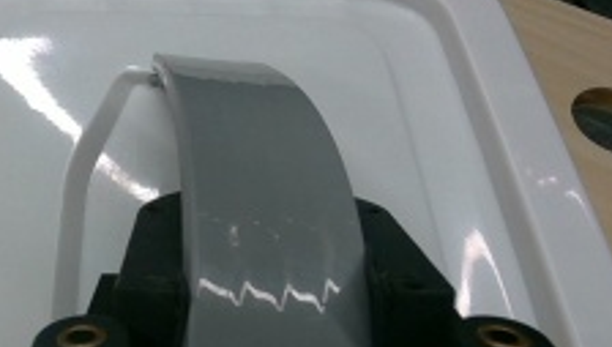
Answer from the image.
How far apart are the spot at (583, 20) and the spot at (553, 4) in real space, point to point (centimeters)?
2.1 cm.
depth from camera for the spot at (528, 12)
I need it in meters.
0.419 m.
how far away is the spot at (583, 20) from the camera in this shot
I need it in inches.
16.5 in.
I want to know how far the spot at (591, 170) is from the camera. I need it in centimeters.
34.8 cm.
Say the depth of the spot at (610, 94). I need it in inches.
15.3 in.
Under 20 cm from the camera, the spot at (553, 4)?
No.
